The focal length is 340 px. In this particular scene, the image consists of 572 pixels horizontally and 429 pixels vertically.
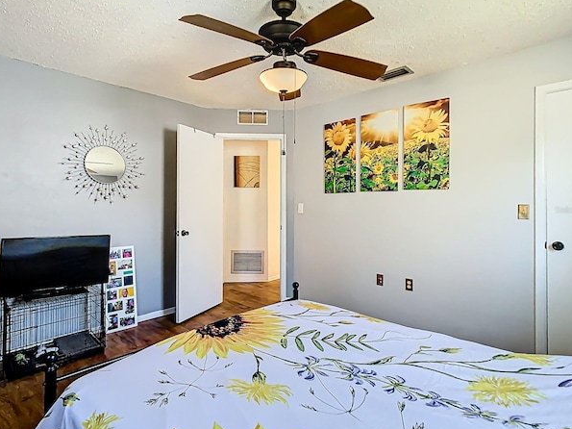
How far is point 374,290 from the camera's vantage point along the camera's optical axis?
3.53 m

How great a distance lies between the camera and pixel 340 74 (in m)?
3.07

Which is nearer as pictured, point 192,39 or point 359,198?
point 192,39

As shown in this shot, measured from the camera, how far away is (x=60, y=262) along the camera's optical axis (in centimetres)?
276

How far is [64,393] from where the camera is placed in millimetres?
1109

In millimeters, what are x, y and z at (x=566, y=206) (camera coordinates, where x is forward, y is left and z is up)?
(2454, -2013, 60)

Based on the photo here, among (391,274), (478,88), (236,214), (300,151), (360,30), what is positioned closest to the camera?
(360,30)

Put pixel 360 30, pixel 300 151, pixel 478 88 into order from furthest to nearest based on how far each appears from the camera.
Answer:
1. pixel 300 151
2. pixel 478 88
3. pixel 360 30

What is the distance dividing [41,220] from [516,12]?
3800 mm

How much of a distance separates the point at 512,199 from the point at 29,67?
13.3ft

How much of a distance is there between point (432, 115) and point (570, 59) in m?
0.99

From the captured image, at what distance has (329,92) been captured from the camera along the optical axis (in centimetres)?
358

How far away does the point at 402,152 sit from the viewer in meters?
3.29

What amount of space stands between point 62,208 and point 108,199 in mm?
403

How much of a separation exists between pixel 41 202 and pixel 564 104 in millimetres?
4161

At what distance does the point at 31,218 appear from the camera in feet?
9.27

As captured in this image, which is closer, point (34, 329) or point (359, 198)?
point (34, 329)

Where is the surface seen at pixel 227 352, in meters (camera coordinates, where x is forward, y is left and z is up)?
(1.36, 0.23, -0.55)

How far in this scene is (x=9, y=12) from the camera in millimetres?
2013

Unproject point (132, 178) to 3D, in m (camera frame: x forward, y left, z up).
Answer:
(3.51, 1.60, 0.38)

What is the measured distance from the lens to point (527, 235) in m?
2.61

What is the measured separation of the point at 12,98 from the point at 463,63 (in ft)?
12.1

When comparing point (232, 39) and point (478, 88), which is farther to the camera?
point (478, 88)
